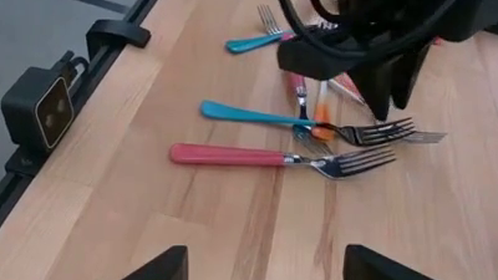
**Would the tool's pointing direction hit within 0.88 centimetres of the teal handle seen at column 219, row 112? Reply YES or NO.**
NO

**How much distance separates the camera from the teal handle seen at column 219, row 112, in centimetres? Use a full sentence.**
The estimated depth of the teal handle seen at column 219, row 112 from the camera is 37 centimetres.

